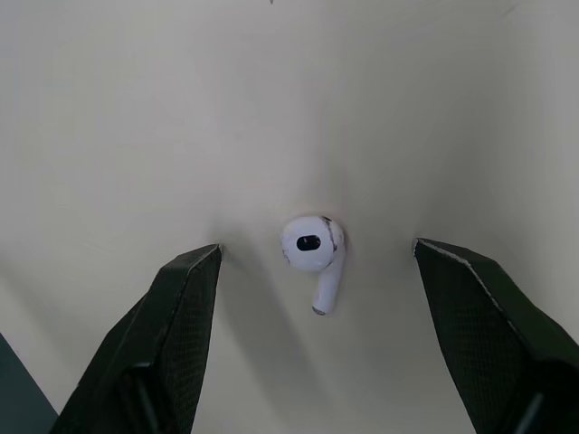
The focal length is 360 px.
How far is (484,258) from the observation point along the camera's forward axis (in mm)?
76

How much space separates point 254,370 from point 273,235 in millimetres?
50

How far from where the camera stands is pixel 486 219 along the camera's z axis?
9.4 cm

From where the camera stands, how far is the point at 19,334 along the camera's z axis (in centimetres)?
12.3

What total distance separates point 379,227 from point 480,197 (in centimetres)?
2.7

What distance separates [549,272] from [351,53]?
3.18 inches

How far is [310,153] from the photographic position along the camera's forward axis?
91 mm

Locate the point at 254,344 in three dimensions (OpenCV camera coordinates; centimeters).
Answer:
(-1.2, 4.1, 11.4)

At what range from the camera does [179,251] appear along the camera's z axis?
0.105m

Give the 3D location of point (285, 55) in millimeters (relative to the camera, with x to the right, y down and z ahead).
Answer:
(-1, -38, 83)

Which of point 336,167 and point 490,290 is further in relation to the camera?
point 336,167

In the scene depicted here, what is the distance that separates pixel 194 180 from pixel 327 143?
0.037 m

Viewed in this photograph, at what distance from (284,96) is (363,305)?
63mm

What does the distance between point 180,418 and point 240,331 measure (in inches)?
1.81

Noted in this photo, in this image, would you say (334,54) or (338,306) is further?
(338,306)

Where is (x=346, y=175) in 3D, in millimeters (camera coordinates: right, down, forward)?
(14, -11, 92)

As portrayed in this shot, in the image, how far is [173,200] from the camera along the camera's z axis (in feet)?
0.326

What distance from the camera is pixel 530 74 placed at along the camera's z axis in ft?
0.266

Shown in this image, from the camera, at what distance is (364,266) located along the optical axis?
0.101m

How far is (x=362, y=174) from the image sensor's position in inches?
3.61

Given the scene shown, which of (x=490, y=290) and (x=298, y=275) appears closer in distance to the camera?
(x=490, y=290)
